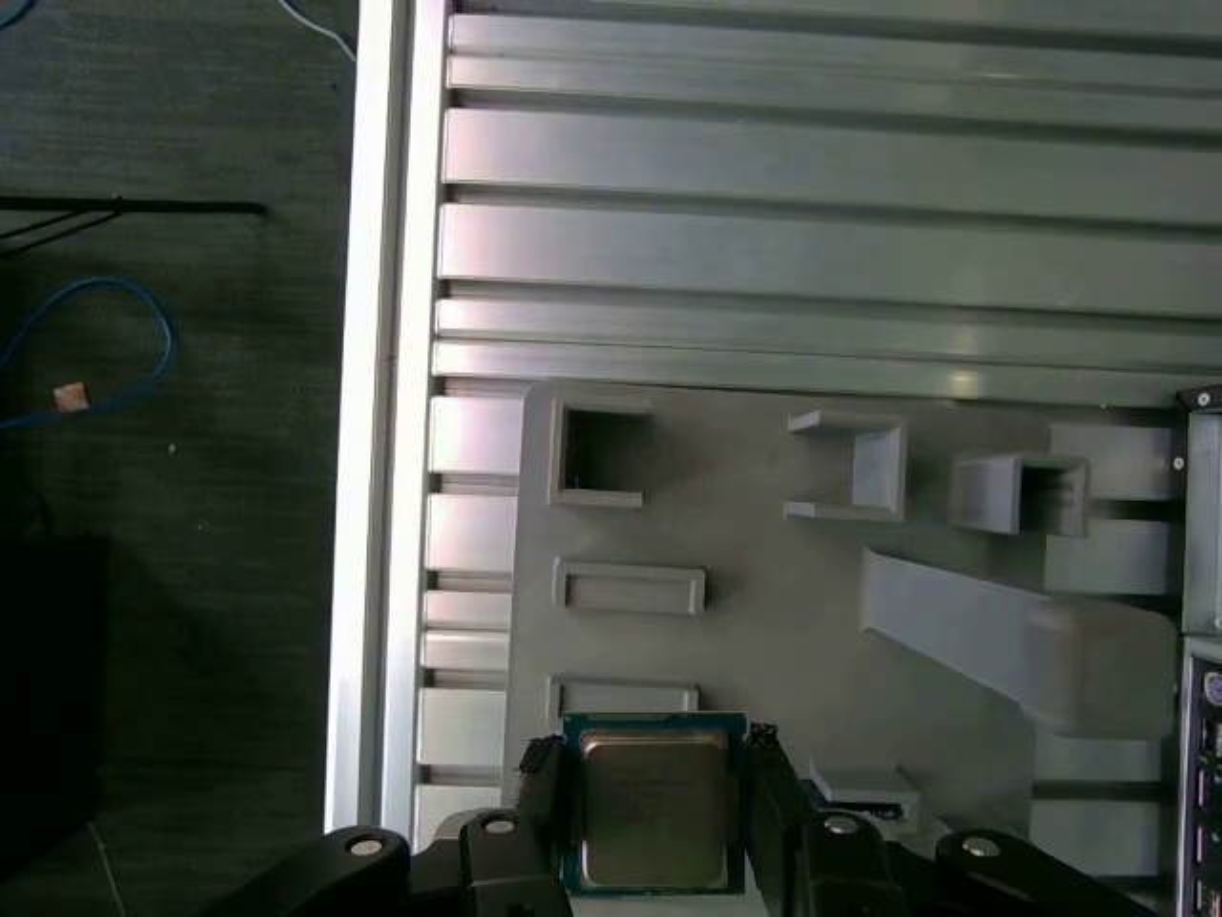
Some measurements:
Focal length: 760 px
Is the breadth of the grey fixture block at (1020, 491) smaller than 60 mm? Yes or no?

yes

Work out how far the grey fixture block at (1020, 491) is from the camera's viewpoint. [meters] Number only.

0.297

